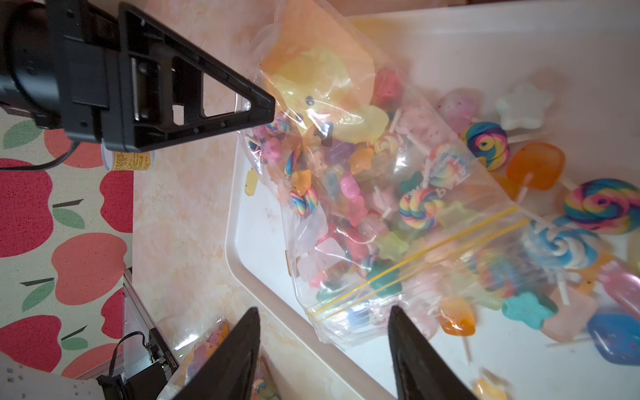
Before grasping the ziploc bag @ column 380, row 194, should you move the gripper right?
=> Yes
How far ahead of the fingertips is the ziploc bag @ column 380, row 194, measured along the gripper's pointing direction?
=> Around 0.072 m forward.
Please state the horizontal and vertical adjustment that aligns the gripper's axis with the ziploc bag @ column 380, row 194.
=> Shift 0.039 m right and 0.020 m up.
